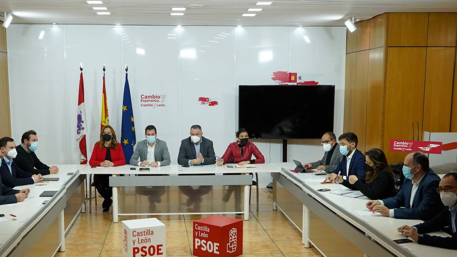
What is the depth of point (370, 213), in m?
4.066
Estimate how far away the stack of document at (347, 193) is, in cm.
488.3
